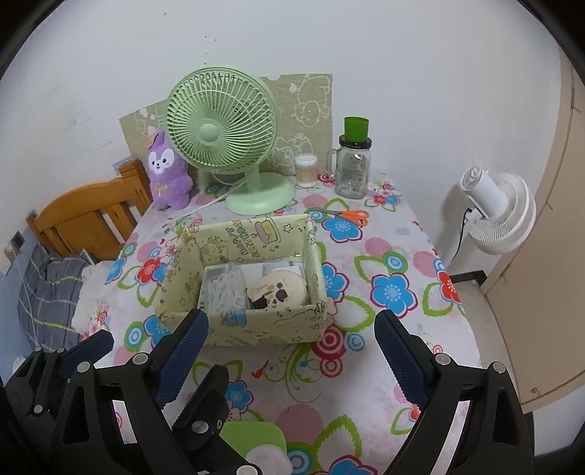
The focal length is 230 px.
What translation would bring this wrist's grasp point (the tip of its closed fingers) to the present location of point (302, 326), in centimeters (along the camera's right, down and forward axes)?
(1.2, 4.9, 11.2)

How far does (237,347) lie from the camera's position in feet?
0.944

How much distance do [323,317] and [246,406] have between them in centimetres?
15.2

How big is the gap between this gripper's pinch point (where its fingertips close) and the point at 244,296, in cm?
17.8

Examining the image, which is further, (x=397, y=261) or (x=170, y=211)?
(x=170, y=211)

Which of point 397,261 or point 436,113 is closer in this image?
point 397,261

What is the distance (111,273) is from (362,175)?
615 mm

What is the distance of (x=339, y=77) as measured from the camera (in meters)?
0.418

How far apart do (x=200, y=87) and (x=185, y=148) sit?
0.127m

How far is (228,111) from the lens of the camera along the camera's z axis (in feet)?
0.947

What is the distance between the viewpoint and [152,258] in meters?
0.423

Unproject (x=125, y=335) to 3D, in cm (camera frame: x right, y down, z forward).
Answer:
(-29.2, 14.9, 29.7)

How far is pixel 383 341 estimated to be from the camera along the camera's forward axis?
99 mm

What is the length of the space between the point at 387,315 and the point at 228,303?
0.225 m

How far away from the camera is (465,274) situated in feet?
3.497

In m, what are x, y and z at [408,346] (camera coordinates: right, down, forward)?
(0.048, 0.039, 0.077)

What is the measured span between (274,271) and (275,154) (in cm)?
38.0

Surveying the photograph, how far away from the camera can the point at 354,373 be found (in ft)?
0.818

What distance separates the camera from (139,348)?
282 mm

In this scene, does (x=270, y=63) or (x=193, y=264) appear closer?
(x=193, y=264)

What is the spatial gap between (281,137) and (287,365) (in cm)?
52.2

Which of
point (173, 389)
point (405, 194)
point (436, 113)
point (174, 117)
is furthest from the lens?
point (405, 194)

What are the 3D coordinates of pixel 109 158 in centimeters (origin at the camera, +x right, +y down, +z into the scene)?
(-58.7, -29.9, 50.3)

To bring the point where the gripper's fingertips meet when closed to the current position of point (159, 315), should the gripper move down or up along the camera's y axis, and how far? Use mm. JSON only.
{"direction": "down", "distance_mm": 36}

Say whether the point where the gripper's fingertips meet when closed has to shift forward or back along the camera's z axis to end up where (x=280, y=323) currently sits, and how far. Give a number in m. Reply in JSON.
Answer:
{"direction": "forward", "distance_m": 0.099}

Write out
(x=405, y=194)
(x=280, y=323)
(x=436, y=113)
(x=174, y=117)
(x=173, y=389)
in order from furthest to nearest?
(x=405, y=194)
(x=436, y=113)
(x=174, y=117)
(x=280, y=323)
(x=173, y=389)

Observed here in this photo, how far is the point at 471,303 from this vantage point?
1.001 meters
